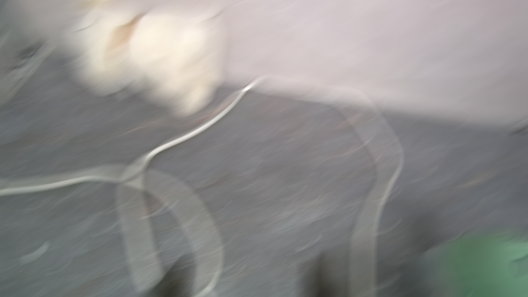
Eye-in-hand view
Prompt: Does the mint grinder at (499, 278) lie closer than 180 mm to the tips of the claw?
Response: No

